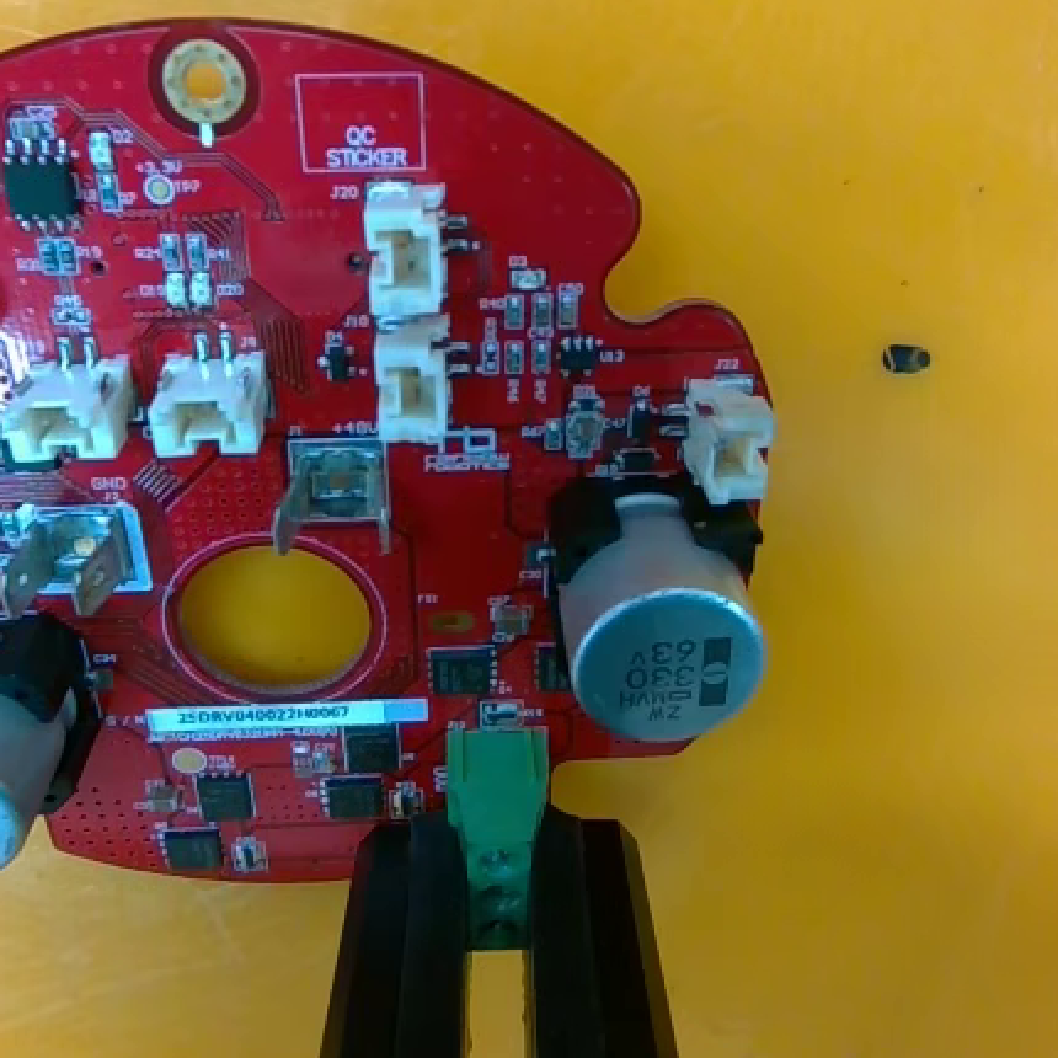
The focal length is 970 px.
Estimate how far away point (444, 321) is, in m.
0.08
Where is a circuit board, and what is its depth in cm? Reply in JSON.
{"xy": [397, 323], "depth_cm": 7.6}
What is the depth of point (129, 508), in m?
0.08
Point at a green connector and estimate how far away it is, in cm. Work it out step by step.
Location: (495, 793)
Opposite edges: (497, 731), (497, 948)
Size in the image = 948 − 731 = 217 px
Physical size ≈ 2.1 cm
Depth = focal length × physical size / size in the image = 970 × 2.1 / 217 = 9.4 cm
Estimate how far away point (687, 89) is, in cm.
8.8
